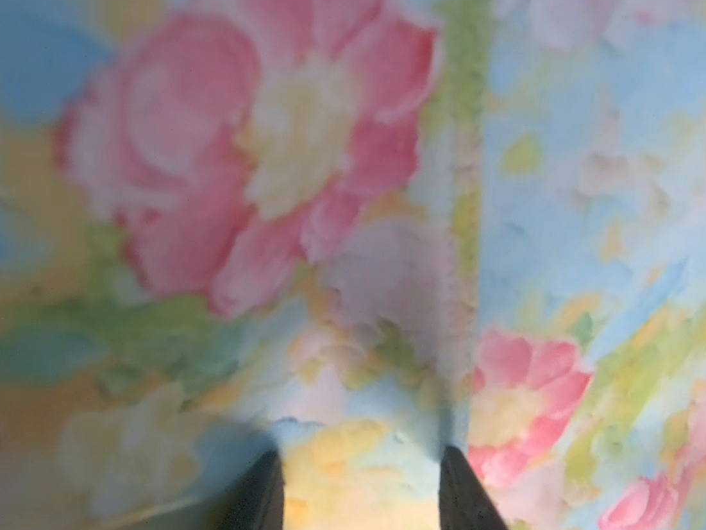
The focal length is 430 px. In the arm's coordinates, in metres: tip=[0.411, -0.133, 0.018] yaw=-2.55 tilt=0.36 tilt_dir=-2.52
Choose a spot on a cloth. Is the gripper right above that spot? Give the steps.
Cloth: at (354, 130)
Going straight down, the gripper lands at: (357, 451)
Gap right in the image ≈ 0.000 m
Gap up in the image ≈ 0.068 m
Image right, in the arm's axes = (cos(yaw), sin(yaw)) = (cos(-2.55), sin(-2.55)) = (-0.830, -0.558)
Image up, in the arm's axes = (-sin(yaw), cos(yaw)) = (0.558, -0.830)
Move = gap right × image right + gap up × image up = 0.000 × (-0.830, -0.558) + 0.068 × (0.558, -0.830) = (0.038, -0.056) m
New position = tip + move = (0.411, -0.133) + (0.038, -0.056) = (0.449, -0.189) m
Length of the move = √(0.038² + (-0.056)²) = 0.068 m
Lined up (within 0.02 m)? 0.068 ≥ 0.02, so no
